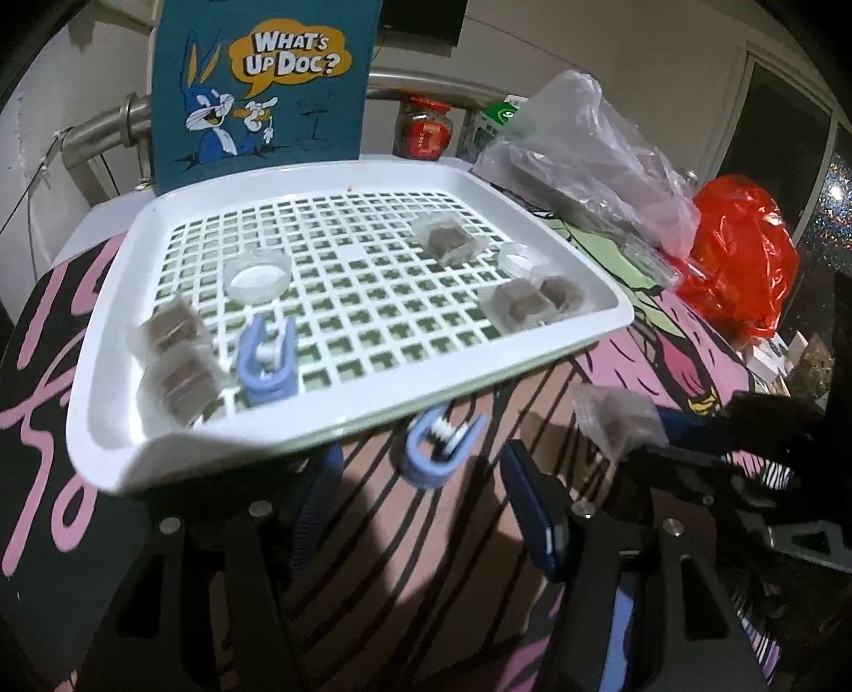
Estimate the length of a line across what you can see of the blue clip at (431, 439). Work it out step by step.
Actual size ≈ 2.4 cm
Opposite edges: (410, 426), (465, 459)
Apparent size = sqrt((465 - 410)^2 + (459 - 426)^2) = 64 px
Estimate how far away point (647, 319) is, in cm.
24.5
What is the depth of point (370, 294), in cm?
17.8
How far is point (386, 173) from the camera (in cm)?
28.3
